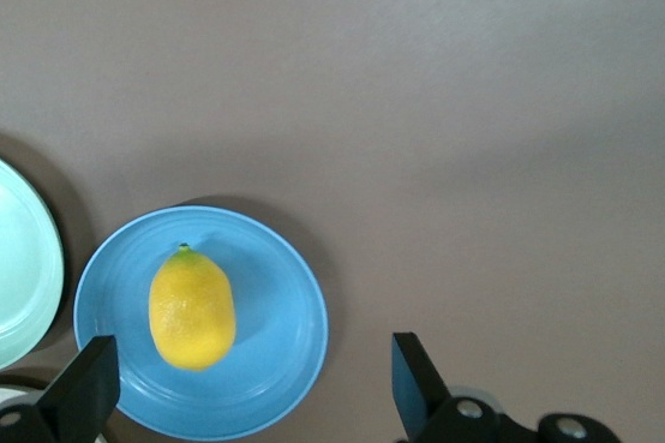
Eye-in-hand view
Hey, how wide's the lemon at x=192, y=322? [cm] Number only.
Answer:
5.8
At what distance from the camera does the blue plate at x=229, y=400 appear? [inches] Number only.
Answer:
14.7
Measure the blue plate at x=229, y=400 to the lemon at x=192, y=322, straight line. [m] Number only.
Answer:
0.108
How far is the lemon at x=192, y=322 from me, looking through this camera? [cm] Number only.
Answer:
30.9
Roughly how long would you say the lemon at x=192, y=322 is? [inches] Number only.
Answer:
3.2
